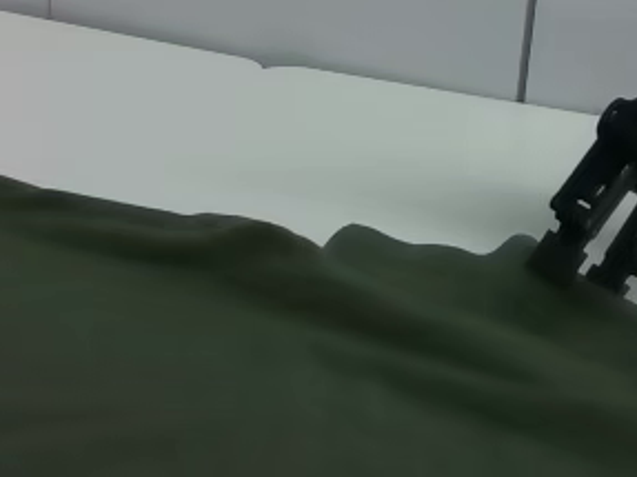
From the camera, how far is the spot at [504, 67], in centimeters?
About 92.5 cm.
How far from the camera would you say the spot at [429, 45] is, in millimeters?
About 940 mm.
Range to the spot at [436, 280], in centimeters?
About 62.1 cm.
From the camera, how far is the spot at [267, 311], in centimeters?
About 58.8 cm.
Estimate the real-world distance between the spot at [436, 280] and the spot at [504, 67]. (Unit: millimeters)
About 341 mm.
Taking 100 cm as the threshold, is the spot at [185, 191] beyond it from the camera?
No.
